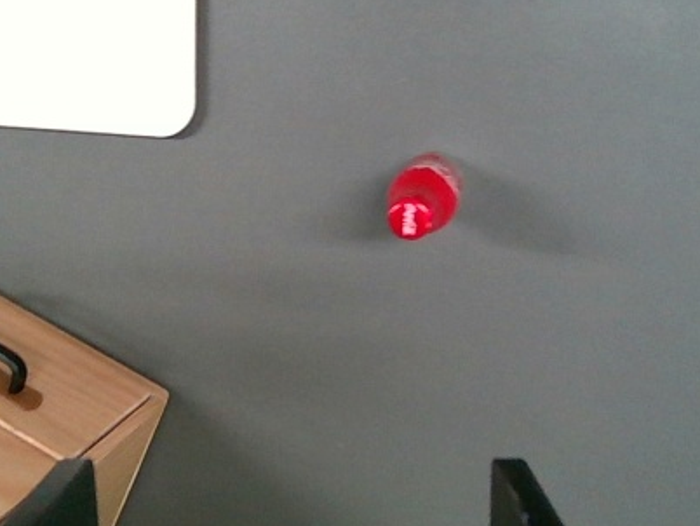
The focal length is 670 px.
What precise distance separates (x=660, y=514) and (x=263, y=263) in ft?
1.472

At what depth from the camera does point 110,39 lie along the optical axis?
629mm

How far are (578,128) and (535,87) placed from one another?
0.051 metres

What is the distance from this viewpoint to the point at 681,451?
0.631 metres

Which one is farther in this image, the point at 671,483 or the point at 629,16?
the point at 671,483

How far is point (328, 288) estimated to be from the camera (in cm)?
65.5

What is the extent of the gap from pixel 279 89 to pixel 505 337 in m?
0.312

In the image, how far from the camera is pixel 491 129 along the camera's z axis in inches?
23.15

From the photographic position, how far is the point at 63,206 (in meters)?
0.686

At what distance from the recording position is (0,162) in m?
0.687

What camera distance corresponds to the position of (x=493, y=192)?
0.602 metres

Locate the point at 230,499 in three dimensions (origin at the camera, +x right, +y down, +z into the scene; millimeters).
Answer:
(-131, 258, 738)

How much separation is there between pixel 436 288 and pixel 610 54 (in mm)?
251

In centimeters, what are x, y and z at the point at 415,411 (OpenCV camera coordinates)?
(6.4, 14.7, 67.1)

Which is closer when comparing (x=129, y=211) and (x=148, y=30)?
(x=148, y=30)

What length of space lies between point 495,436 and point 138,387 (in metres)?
0.363

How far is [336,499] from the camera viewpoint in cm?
71.3

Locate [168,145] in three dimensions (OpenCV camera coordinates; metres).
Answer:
(-0.178, -0.115, 0.647)

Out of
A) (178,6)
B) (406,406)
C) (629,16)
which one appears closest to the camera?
(629,16)

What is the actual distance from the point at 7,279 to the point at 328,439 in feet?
1.277

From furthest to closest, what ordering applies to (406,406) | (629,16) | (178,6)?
(406,406) → (178,6) → (629,16)

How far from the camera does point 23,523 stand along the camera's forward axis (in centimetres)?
11.3

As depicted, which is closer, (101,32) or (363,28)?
(363,28)
